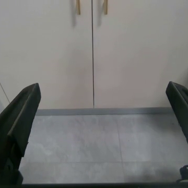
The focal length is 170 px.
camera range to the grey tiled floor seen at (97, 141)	0.883 metres
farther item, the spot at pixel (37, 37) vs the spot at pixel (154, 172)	the spot at pixel (154, 172)
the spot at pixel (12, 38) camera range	0.613 metres
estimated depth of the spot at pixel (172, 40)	0.632 metres
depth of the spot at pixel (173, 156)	0.813 metres
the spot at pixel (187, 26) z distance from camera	0.596 metres
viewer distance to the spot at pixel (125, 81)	0.769 metres
